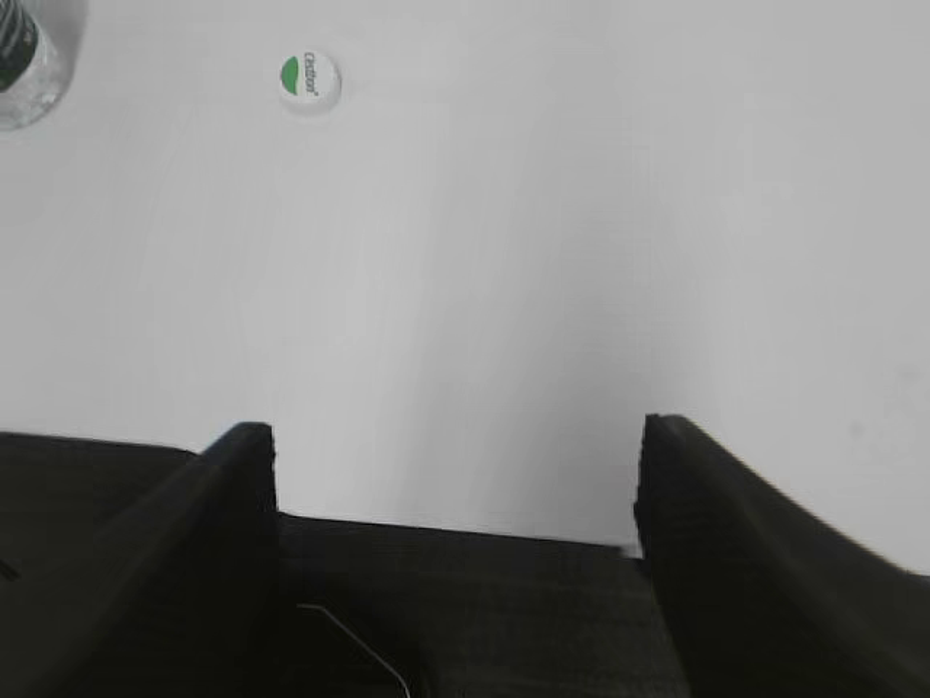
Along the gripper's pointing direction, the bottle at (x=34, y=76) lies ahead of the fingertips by 10.4 in.
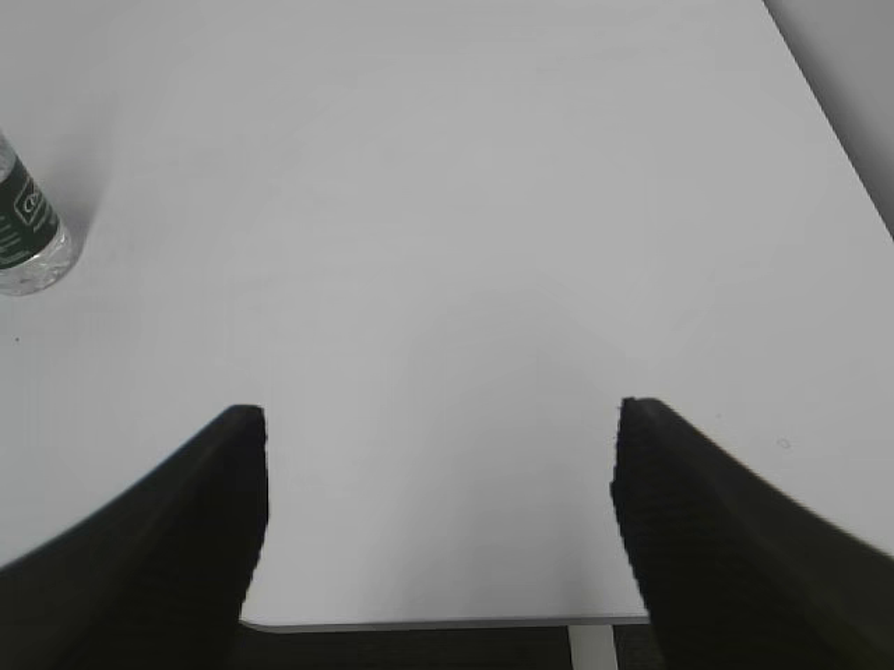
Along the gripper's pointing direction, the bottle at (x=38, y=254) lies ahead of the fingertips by 10.9 in.
